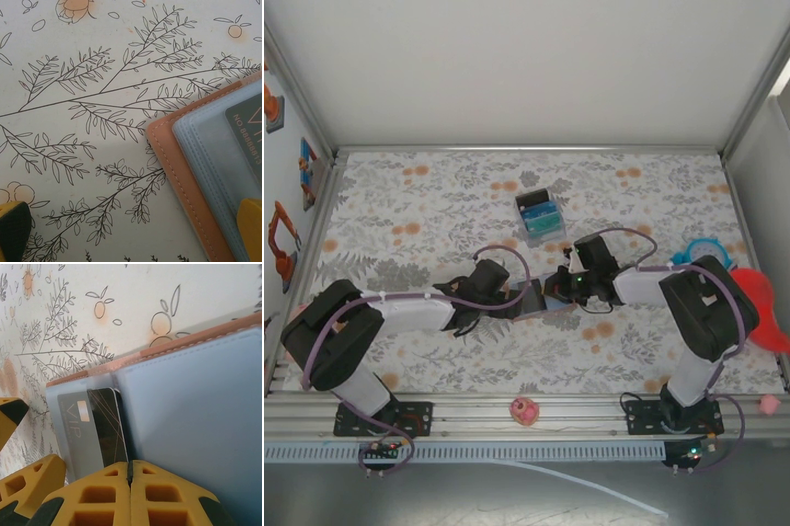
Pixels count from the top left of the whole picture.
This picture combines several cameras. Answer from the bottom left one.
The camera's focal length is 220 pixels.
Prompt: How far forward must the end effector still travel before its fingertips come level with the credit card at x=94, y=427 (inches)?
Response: Roughly 0.8 inches ahead of the tips.

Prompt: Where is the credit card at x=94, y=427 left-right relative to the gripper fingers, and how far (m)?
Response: From here, 0.018 metres to the left.

